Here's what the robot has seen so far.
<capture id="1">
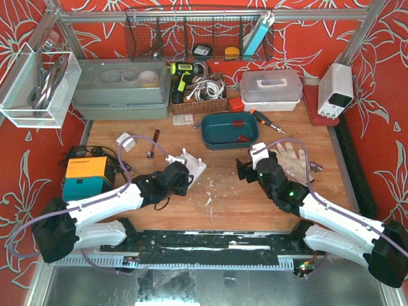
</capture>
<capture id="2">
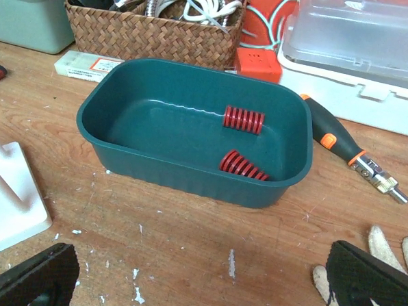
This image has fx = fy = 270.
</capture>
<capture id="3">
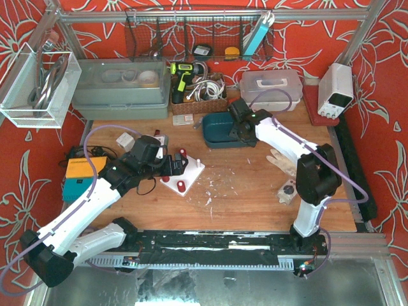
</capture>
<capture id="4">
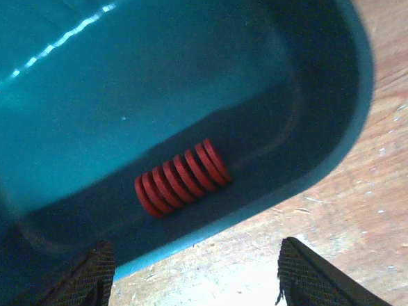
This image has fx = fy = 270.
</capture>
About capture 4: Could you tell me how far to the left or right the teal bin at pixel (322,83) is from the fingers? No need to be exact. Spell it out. six centimetres right
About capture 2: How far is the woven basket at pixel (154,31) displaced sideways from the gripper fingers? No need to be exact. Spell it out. seven centimetres left
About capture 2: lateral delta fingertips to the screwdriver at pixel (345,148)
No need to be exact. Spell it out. eighteen centimetres right
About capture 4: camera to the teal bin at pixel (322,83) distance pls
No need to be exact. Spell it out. fourteen centimetres
